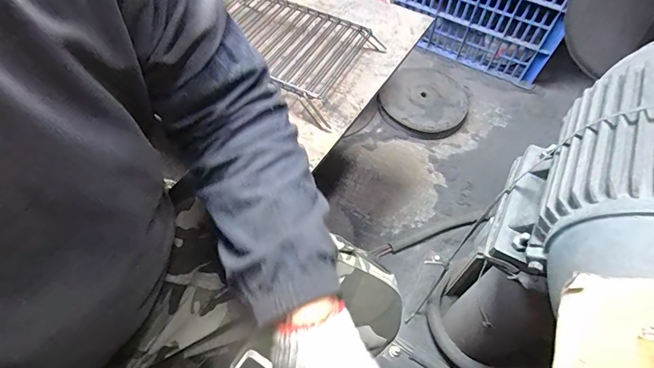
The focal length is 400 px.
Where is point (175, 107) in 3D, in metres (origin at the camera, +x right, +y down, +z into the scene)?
(-0.122, -0.062, 0.318)

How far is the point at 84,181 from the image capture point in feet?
0.82

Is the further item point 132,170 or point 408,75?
point 408,75

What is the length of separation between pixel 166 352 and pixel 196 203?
0.17 meters

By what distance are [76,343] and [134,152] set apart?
159 mm

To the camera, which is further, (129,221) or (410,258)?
(410,258)

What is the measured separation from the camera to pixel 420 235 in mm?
1050

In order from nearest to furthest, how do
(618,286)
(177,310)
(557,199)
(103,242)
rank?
(618,286) < (103,242) < (557,199) < (177,310)

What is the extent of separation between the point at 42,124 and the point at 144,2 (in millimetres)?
96

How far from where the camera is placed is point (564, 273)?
37.1 centimetres

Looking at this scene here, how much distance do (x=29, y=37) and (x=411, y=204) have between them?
3.303ft

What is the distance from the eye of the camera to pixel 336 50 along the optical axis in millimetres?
686

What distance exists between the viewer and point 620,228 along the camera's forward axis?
1.081 feet

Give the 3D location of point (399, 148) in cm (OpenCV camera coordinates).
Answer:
(22.3, -11.0, 122.1)

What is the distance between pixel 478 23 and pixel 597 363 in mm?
1328

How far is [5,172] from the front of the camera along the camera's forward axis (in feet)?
0.69

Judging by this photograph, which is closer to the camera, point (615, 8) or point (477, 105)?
point (615, 8)

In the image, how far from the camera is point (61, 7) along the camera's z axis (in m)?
0.21

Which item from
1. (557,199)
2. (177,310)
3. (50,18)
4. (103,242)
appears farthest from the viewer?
(177,310)

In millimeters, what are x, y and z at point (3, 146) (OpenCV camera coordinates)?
(-168, -19, 205)

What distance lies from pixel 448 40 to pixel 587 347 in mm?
1405

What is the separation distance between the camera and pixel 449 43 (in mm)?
1453

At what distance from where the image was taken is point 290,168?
13.81 inches
